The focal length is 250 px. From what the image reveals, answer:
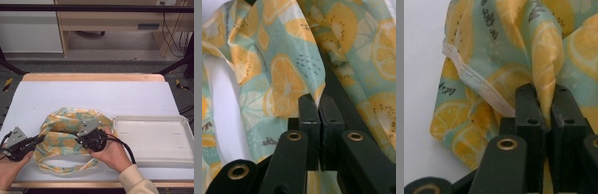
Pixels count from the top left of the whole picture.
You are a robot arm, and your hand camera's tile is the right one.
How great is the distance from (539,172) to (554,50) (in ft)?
0.15

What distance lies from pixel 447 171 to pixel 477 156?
26 mm

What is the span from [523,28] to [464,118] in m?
0.07

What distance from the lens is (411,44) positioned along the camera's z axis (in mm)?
258

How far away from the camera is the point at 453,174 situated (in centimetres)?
16.4

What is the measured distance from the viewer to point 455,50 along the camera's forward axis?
0.14 metres

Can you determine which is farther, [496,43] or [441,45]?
[441,45]

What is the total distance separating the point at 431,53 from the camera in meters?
0.25

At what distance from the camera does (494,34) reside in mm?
108

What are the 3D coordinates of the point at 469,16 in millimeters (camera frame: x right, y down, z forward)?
(-15, -39, 120)

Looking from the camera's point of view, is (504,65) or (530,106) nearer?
(530,106)

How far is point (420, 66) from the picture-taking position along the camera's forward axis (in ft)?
0.77

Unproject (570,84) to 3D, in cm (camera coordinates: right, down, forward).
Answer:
(2.9, -0.5, 10.3)

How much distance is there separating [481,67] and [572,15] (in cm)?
8.0

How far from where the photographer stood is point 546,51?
0.09 m

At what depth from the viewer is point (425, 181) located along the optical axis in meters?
0.06

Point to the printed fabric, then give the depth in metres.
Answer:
(547,67), 0.094 metres

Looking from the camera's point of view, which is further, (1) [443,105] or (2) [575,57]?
(1) [443,105]
